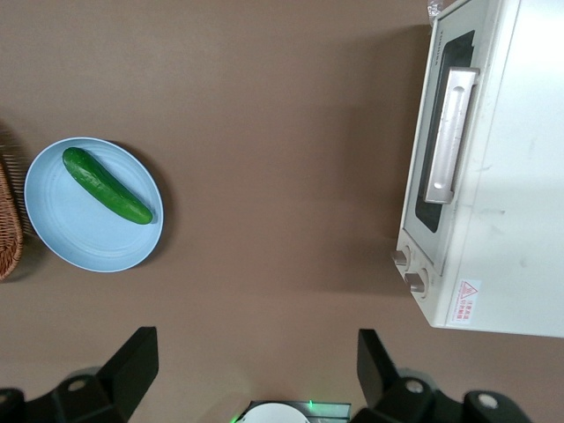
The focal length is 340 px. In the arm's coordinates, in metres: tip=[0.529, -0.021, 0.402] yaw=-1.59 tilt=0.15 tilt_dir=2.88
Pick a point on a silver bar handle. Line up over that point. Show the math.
Silver bar handle: pixel (461, 79)
Going straight down, the gripper lands at: (289, 176)
Error right in the picture: about 0.170 m
Error up in the picture: about 0.123 m
Picture right, in the arm's axes = (cos(yaw), sin(yaw)) = (cos(-1.59), sin(-1.59)) = (-0.019, -1.000)
Picture up, in the arm's axes = (-sin(yaw), cos(yaw)) = (1.000, -0.019)
Move = error right * picture right + error up * picture up = 0.170 * (-0.019, -1.000) + 0.123 * (1.000, -0.019) = (0.120, -0.172) m
New position = tip + move = (0.529, -0.021) + (0.120, -0.172) = (0.649, -0.193) m
Length of the move = sqrt(0.120^2 + (-0.172)^2) = 0.210 m
Lined up before the move (within 0.02 m)? 0.210 >= 0.02, so no
